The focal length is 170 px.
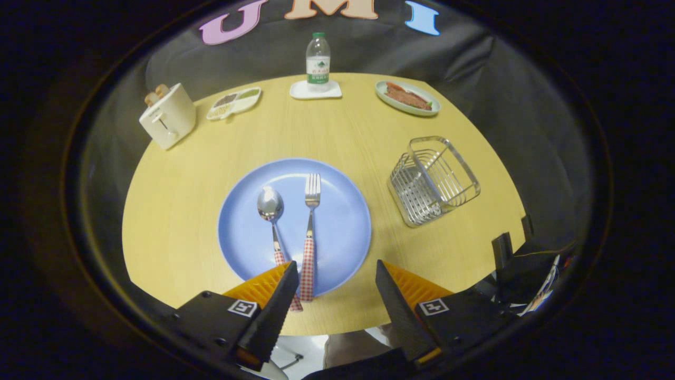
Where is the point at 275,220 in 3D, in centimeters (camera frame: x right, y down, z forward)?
(-8.3, 3.5, 20.7)

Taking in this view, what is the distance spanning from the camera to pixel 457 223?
24.1 centimetres

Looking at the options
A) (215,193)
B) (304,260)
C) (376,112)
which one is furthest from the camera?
(376,112)

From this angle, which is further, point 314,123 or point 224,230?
point 314,123

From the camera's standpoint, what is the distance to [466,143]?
1.196ft

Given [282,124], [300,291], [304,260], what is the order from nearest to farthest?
1. [300,291]
2. [304,260]
3. [282,124]

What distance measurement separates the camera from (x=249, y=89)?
0.370 m

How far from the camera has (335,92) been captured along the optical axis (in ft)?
1.289

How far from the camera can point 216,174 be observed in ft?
0.774

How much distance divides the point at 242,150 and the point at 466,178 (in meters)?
0.453

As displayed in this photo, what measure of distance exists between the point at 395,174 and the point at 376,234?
98 millimetres

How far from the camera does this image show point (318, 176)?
240 millimetres

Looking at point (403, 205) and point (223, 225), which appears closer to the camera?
point (223, 225)

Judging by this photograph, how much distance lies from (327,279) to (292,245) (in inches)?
2.44

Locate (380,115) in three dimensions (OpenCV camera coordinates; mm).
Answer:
(94, -220, 360)

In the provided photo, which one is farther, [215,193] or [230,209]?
[215,193]

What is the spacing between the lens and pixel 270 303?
7.5cm

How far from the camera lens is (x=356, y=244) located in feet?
0.646

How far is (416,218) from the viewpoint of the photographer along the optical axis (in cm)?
21.0

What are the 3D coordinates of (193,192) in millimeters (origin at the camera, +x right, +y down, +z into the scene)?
(-253, -9, 215)

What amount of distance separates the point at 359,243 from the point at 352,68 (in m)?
0.712

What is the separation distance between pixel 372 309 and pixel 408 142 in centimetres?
34.4

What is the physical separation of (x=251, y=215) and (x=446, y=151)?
411mm
